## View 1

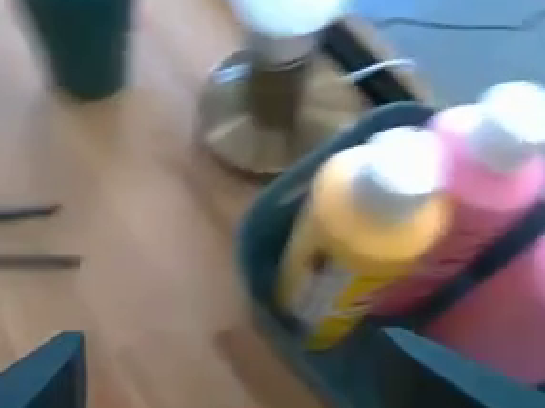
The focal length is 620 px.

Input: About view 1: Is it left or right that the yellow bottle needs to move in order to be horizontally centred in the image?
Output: left
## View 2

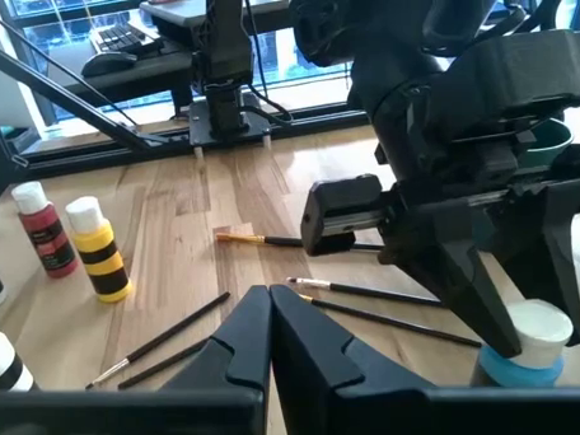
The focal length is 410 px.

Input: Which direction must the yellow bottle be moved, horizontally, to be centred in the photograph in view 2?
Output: right
